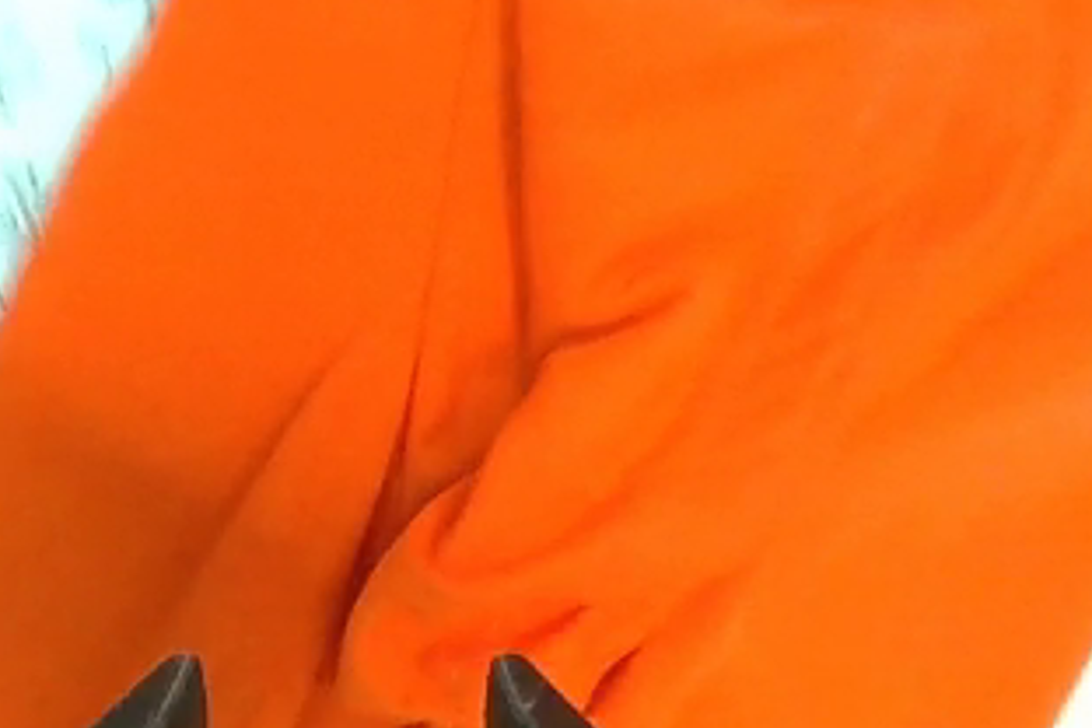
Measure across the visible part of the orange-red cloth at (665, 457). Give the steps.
Physical size ≈ 20.3 cm
Opposite edges: (76, 164), (1079, 663)
Size in pixels = √((1079 − 76)² + (663 − 164)²) = 1120 px
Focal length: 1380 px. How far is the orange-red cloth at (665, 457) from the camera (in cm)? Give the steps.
Depth = focal length × physical size / size in pixels = 1380 × 20.3 / 1120 = 25.0 cm
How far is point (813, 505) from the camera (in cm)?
24.7
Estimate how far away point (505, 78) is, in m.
0.233
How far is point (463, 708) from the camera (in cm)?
23.9
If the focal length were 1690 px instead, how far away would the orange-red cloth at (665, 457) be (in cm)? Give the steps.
Depth = focal length × physical size / size in pixels = 1690 × 20.3 / 1120 = 30.6 cm
